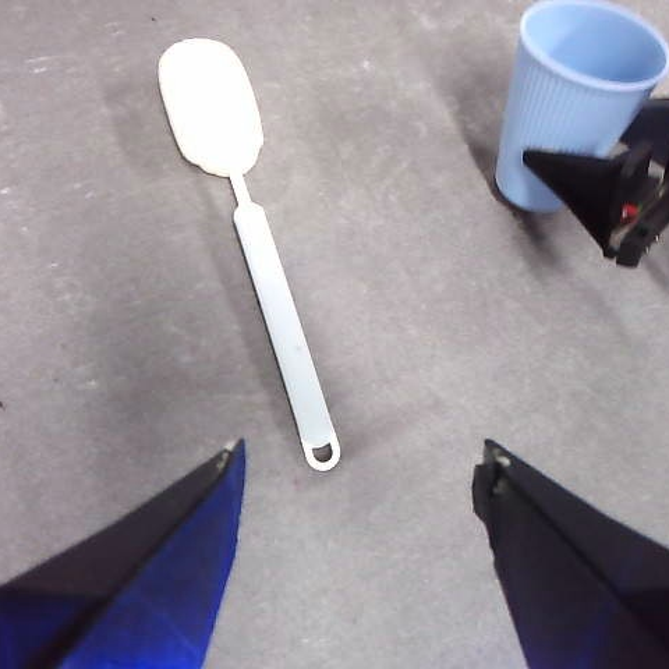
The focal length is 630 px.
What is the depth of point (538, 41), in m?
0.378
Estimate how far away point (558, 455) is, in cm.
37.8
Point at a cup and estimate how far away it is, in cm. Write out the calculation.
Location: (576, 96)
Endpoints: (514, 65), (617, 141)
Size in the image = √((617 - 514)² + (141 - 65)²) = 128 px
True size ≈ 7.6 cm
Depth = focal length × true size / size in the image = 630 × 7.6 / 128 = 37.4 cm
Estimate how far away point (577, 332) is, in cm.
41.8
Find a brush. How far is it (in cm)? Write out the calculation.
Location: (278, 300)
Endpoints: (191, 39), (314, 469)
Size in the image = √((314 - 191)² + (469 - 39)²) = 447 px
True size ≈ 27.5 cm
Depth = focal length × true size / size in the image = 630 × 27.5 / 447 = 38.8 cm
